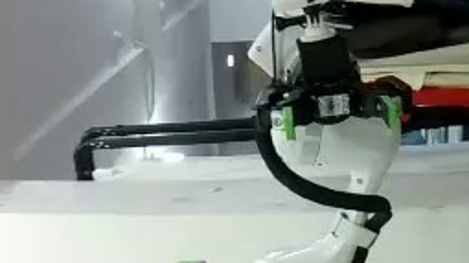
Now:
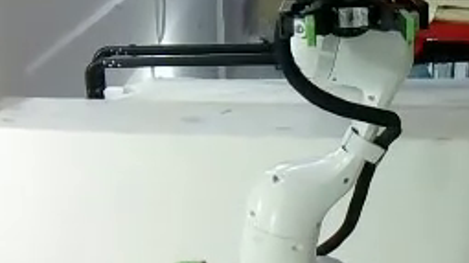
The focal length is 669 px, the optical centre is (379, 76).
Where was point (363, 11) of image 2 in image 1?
[343, 98]
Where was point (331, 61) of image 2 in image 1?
[316, 146]
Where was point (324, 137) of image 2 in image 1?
[318, 211]
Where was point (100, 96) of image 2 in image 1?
[89, 178]
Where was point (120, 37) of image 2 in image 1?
[108, 116]
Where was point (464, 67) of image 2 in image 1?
[457, 130]
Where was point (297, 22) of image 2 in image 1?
[274, 115]
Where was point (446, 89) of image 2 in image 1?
[439, 154]
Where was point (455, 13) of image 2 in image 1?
[444, 78]
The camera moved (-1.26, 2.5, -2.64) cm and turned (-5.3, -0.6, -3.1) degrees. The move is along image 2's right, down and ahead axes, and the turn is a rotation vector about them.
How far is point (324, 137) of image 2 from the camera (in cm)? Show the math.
Match in image 1: (318, 211)
Lens distortion: small
Without the rotation = (318, 211) rotated by (5.3, 0.6, 3.1) degrees = (320, 144)
Shift in y = 144 − 137 = 7 px, too small to triangulate
Depth ≈ 194.0 cm
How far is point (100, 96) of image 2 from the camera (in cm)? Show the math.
Match in image 1: (89, 178)
Lens distortion: too large to triangulate
Depth ≈ 212.4 cm
